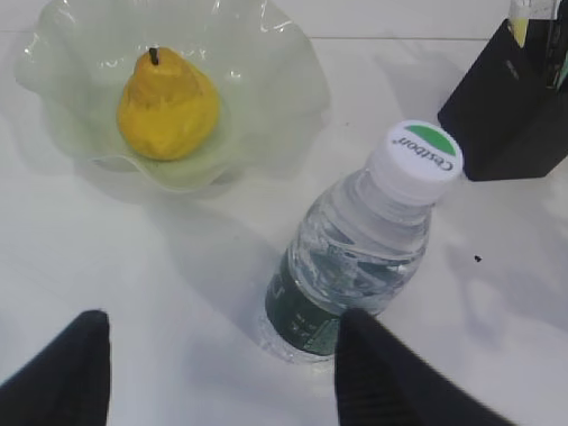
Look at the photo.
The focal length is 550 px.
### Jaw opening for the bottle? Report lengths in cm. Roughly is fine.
About 6 centimeters

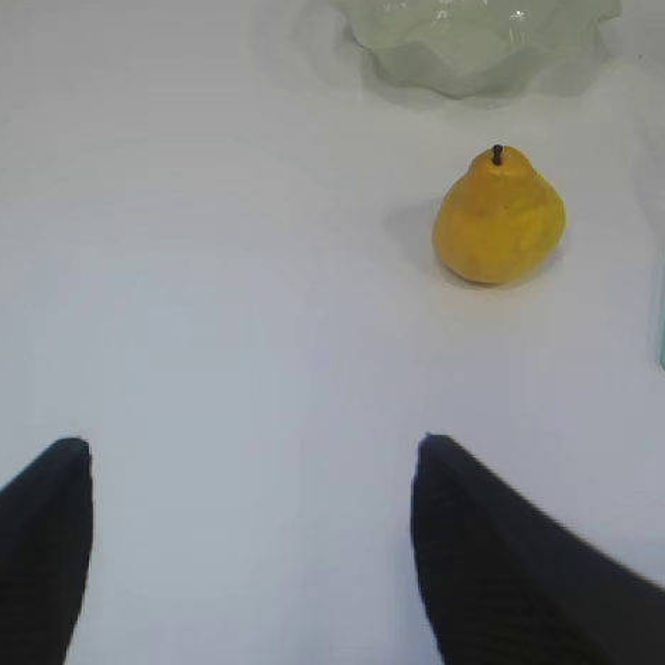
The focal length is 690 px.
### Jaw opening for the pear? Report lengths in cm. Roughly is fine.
About 7 centimeters

